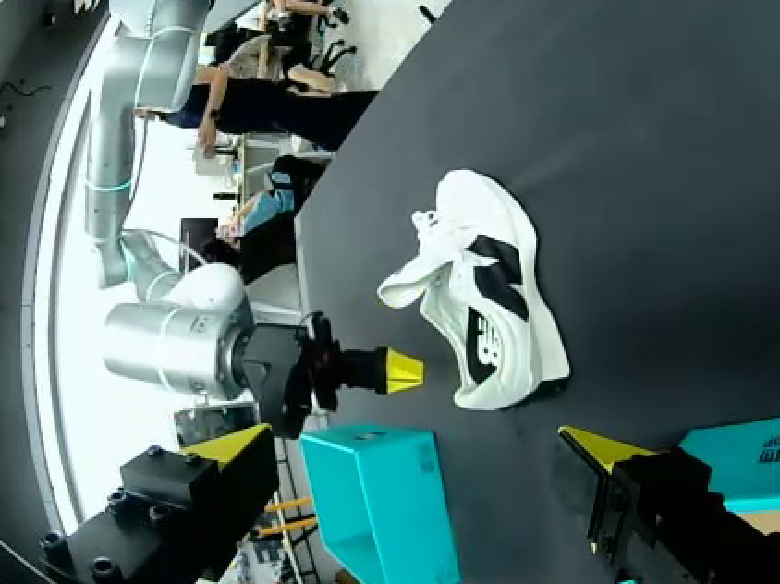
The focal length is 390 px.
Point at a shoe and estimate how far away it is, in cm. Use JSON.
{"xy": [470, 268], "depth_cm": 39.5}
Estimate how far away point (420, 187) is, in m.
0.62
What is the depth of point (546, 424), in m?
0.42
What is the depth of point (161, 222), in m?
2.91
